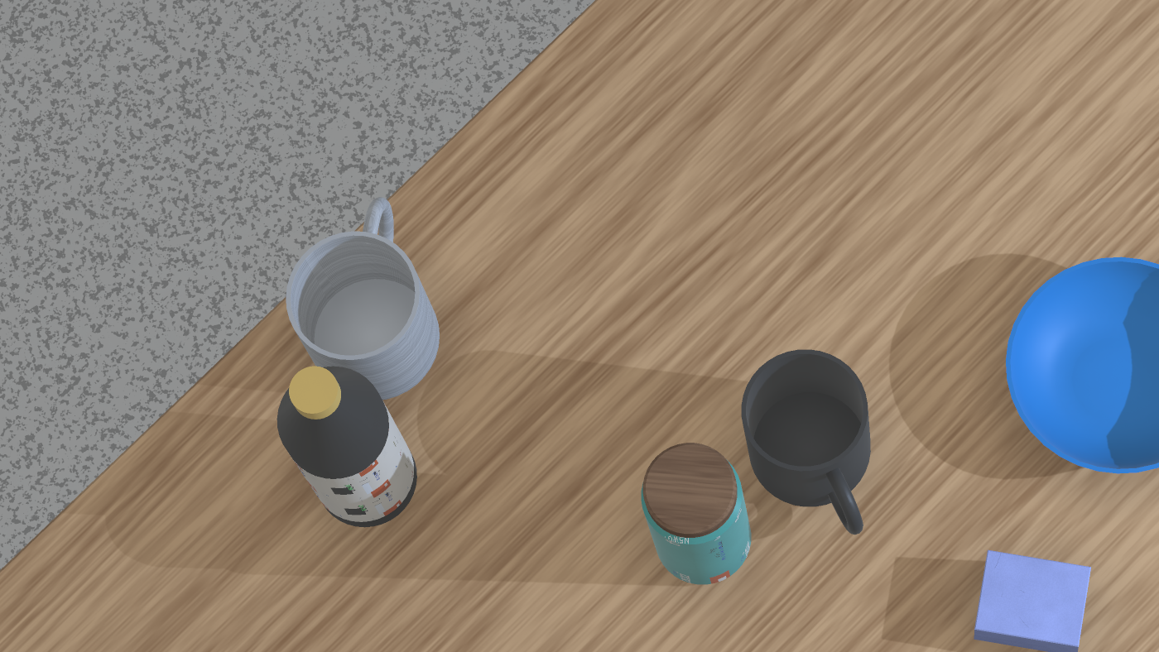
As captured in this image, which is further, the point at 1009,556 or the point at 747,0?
the point at 747,0

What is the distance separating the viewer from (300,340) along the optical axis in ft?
7.642

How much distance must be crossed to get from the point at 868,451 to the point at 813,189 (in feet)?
0.641

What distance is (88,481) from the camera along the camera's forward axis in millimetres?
3133

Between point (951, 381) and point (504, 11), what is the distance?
0.974 metres

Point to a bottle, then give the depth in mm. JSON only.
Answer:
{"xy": [347, 445], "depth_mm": 2216}

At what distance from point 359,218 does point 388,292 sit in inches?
30.57

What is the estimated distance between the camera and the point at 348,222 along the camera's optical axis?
318.1 centimetres

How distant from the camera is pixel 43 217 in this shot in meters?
3.210

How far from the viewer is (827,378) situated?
7.618 feet

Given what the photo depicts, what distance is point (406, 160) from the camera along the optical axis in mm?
3193

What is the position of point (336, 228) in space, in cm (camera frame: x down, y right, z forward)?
(-8.6, -21.5, 318.0)

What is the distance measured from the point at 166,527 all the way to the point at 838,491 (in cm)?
45.3

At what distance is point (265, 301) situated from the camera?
3.167 metres

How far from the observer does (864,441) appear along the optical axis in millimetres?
2284

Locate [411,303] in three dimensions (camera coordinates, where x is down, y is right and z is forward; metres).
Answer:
(-0.015, -0.113, 2.407)

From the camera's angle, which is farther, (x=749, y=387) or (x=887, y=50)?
(x=887, y=50)
